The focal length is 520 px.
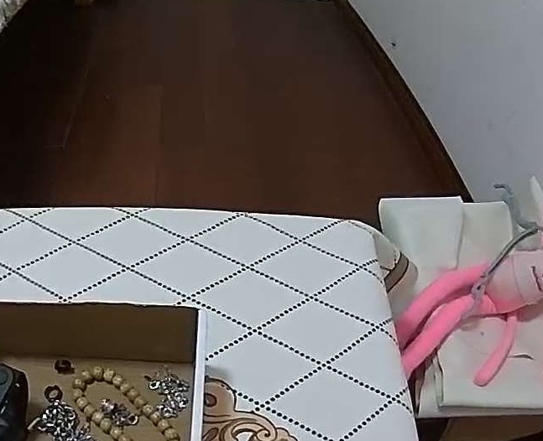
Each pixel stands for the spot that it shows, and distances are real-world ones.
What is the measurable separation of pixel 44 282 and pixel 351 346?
0.884ft

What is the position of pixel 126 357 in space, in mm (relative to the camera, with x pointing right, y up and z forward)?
(-109, -102, 370)

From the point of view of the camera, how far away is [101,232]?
1.541 feet

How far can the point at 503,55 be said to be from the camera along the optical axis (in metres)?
1.019

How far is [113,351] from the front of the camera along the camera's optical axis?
1.199 ft

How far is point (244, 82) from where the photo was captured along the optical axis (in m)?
1.587

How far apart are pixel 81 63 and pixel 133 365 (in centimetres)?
148.1

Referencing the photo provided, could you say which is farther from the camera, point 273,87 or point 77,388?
point 273,87

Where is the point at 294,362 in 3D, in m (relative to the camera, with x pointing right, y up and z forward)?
(0.019, -0.111, 0.396)

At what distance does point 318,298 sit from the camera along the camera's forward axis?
447 millimetres

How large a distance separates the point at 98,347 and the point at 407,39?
1466 millimetres

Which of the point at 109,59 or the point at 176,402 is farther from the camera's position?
the point at 109,59

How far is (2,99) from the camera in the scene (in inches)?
55.74

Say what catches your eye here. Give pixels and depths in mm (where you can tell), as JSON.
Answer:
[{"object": "pink plush toy", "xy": [529, 282], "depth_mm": 757}, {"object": "silver chain", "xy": [72, 433]}, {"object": "wooden bead bracelet", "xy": [135, 412]}]

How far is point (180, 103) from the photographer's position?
1460 millimetres

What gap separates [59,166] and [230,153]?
430 mm

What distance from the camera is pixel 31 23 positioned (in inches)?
72.09

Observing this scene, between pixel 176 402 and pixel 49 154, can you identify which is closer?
pixel 176 402
